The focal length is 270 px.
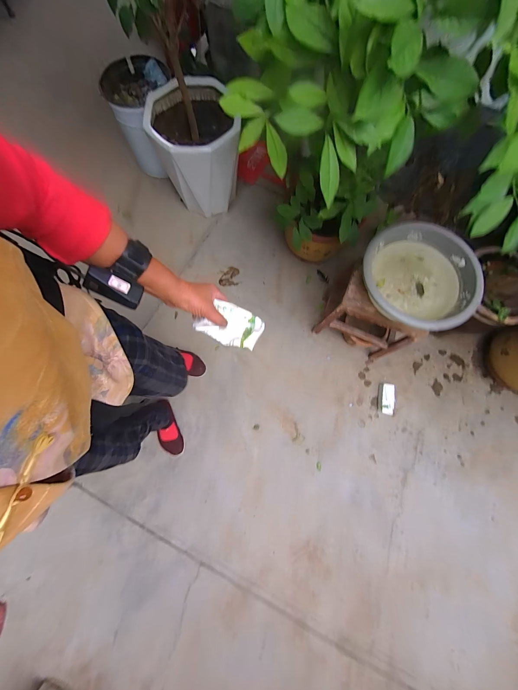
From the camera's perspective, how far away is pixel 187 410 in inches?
44.45

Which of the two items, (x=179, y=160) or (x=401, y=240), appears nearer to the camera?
(x=401, y=240)

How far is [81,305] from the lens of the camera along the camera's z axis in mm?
382

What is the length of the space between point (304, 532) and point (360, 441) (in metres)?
0.42

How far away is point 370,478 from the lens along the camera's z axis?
108.9cm

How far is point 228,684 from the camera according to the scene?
93.8cm

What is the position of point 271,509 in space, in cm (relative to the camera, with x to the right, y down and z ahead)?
(4.9, 64.6, 105.1)

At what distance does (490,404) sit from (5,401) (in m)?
1.55

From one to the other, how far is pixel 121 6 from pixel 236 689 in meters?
1.91

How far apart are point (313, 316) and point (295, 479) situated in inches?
28.19

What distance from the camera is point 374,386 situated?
117.7 cm

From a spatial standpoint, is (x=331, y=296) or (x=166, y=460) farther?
(x=331, y=296)

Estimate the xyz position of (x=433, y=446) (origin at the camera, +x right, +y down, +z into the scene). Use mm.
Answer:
(736, 427, 1129)

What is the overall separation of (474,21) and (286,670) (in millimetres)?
1641

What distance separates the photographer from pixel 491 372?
1.18 metres

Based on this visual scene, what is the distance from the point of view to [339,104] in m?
0.36

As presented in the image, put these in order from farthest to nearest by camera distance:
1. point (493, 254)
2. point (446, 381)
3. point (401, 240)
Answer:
point (446, 381) → point (493, 254) → point (401, 240)

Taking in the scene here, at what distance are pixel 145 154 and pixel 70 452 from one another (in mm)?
1521

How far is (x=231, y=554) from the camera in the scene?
1.01 metres

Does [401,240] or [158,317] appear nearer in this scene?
[401,240]

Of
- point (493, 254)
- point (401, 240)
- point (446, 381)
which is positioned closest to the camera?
point (401, 240)

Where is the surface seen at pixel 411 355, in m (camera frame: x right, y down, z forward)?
(0.698, 0.047, 1.222)

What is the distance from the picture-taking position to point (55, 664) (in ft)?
3.00
